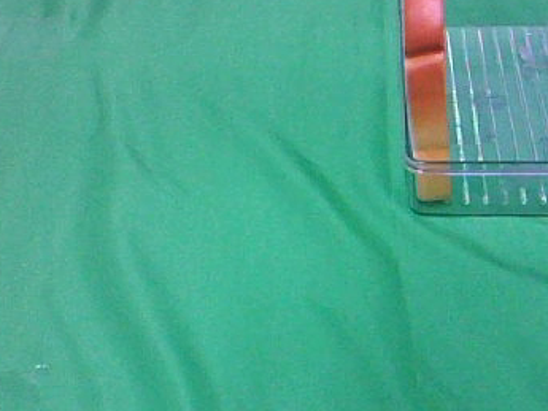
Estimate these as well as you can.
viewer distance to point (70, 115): 526 mm
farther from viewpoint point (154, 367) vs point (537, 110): point (537, 110)
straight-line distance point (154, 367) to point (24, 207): 142 mm
